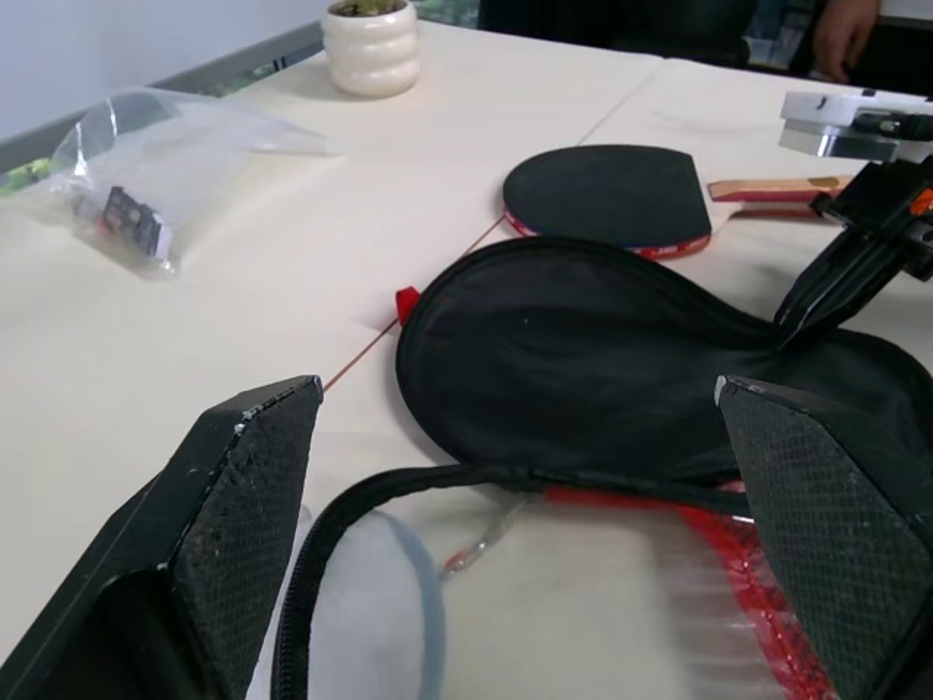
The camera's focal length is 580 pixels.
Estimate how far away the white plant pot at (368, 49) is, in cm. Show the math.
Real span ≈ 9.3 cm
Edge pixels: (324, 49), (419, 49)
Span in pixels = 419 - 324 = 95 px
Distance = focal length · real span / span in pixels = 580 · 9.3 / 95 = 56.8 cm
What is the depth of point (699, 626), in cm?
21.3
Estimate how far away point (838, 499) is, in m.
0.068
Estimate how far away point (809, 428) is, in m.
0.074
